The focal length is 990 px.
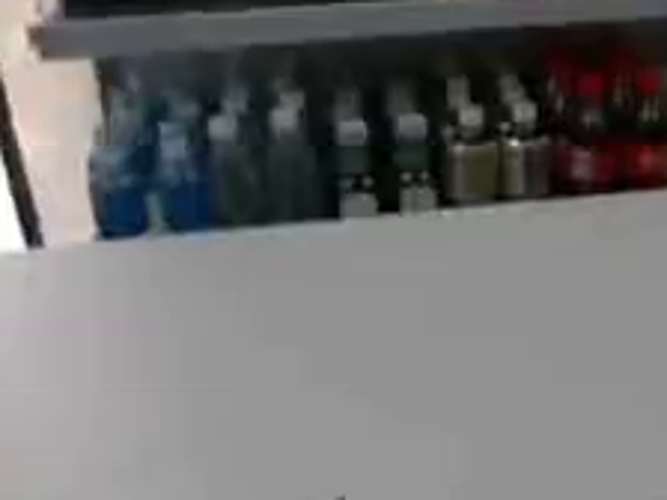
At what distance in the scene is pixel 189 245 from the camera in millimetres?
426

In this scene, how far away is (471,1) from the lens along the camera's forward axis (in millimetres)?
1127

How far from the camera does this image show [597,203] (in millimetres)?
421

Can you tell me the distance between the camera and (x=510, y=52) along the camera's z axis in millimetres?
1390

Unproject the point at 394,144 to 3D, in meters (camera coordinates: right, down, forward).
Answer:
(0.081, -0.133, 1.248)

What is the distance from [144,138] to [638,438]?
1.093 metres

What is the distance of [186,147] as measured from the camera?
123.8 cm

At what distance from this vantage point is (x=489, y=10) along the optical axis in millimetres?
1134

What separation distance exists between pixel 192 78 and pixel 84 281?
1.029 meters

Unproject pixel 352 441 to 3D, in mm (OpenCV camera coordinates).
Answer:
(7, 57, 291)

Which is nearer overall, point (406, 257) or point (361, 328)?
point (361, 328)

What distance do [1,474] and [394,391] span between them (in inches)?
4.59

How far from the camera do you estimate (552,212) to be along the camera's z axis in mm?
417

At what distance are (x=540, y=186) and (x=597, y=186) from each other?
74 millimetres

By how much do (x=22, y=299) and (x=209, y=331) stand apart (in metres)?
0.083

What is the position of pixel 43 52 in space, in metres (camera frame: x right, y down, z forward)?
(-0.319, -0.222, 1.179)

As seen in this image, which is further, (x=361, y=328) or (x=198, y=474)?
(x=361, y=328)

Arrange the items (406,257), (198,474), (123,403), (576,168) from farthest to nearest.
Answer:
(576,168)
(406,257)
(123,403)
(198,474)

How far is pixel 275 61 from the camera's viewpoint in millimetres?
1405

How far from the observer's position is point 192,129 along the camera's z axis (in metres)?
1.275

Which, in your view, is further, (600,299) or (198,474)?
(600,299)

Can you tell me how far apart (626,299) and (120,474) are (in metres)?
0.181

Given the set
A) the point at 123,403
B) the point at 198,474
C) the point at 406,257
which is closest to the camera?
the point at 198,474
